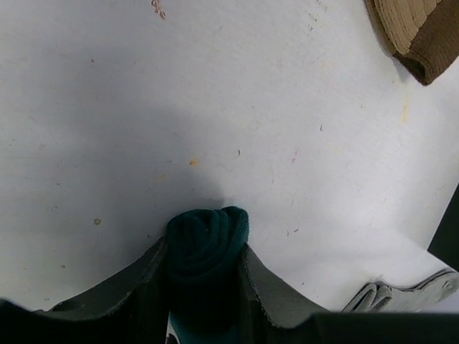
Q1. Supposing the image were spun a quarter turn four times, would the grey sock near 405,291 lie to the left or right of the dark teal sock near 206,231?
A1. right

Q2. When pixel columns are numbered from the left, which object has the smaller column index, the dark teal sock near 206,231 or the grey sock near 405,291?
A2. the dark teal sock

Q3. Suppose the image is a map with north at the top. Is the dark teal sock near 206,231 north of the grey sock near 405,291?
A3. yes

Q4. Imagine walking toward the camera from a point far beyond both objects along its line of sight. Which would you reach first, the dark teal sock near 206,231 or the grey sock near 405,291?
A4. the grey sock

